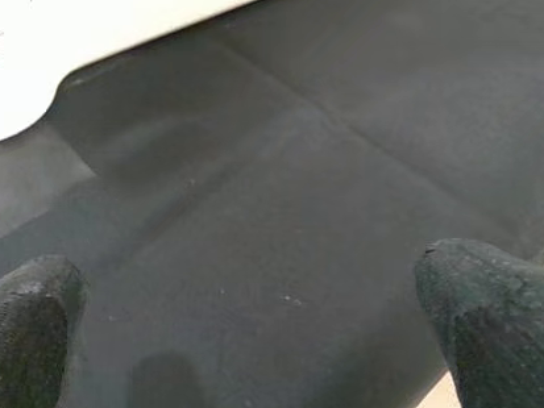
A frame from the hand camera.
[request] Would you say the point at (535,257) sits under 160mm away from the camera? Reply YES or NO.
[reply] NO
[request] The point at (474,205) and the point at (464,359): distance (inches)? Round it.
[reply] 7
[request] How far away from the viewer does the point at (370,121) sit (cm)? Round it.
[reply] 27
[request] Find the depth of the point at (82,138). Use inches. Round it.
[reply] 9
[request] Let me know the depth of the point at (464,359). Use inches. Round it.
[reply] 3
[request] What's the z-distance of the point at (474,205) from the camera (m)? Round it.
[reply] 0.24
